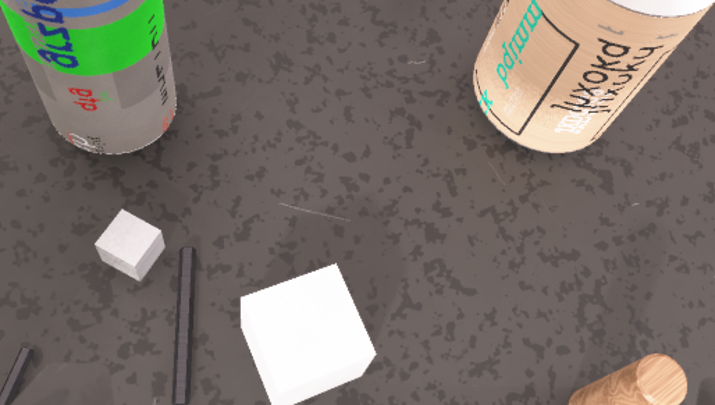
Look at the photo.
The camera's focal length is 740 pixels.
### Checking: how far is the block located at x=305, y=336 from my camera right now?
26.8 cm

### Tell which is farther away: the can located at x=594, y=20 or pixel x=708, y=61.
Pixel x=708, y=61

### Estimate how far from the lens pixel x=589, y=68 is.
29.8 cm

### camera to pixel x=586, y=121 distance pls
33.3 cm

